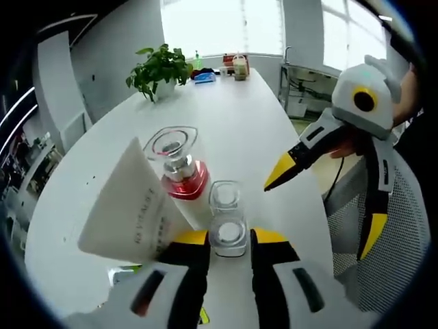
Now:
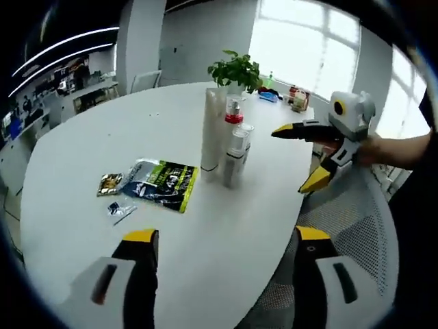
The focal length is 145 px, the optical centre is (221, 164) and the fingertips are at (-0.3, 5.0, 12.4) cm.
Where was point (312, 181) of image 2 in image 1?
[374, 238]
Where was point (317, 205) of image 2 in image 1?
[344, 202]
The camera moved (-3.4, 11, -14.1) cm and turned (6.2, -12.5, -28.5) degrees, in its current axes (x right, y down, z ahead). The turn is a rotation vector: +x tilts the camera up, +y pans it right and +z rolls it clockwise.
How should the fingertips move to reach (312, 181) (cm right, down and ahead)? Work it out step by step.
Same point in image 1: (374, 238)
Lens distortion: too large to triangulate
Estimated depth: about 16.2 cm
Right of the camera: about 11.9 cm
Down from the camera: about 2.3 cm
From the fingertips = (right, down, depth) - fingertips = (11.9, 2.3, 16.2) - (-0.3, 5.0, 12.4) = (12.2, -2.7, 3.8) cm
Would the fingertips close on that exact spot? no
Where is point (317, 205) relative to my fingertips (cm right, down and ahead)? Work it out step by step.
Same point in image 1: (344, 202)
Lens distortion: too large to triangulate
Estimated depth: about 26.4 cm
Right of the camera: about 21.5 cm
Down from the camera: about 9.2 cm
From the fingertips = (right, down, depth) - fingertips = (21.5, 9.2, 26.4) - (-0.3, 5.0, 12.4) = (21.8, 4.2, 14.0) cm
Would the fingertips close on that exact spot? no
